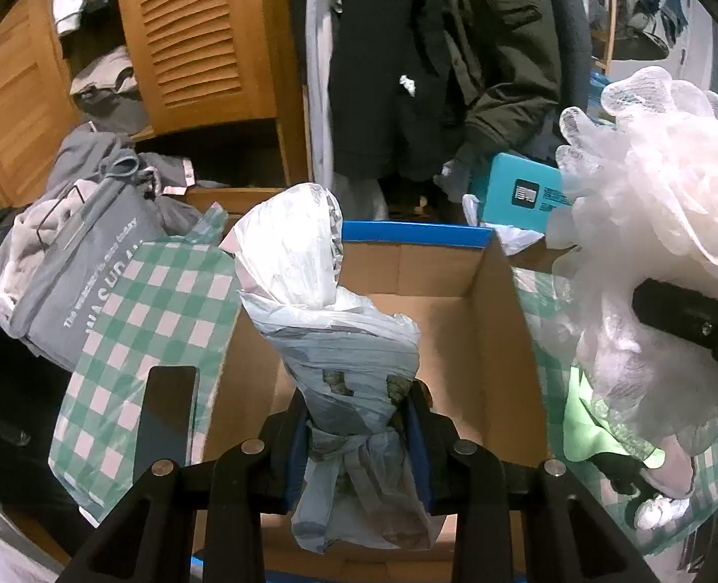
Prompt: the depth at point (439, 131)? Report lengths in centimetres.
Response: 50.4 centimetres.

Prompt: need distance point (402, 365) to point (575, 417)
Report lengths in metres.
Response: 0.311 metres.

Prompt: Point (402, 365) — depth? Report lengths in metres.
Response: 0.098 metres.

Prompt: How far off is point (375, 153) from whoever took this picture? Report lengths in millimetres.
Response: 523 millimetres.

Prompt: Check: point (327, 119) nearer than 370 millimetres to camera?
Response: No.

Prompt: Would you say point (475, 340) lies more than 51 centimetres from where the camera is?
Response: No.

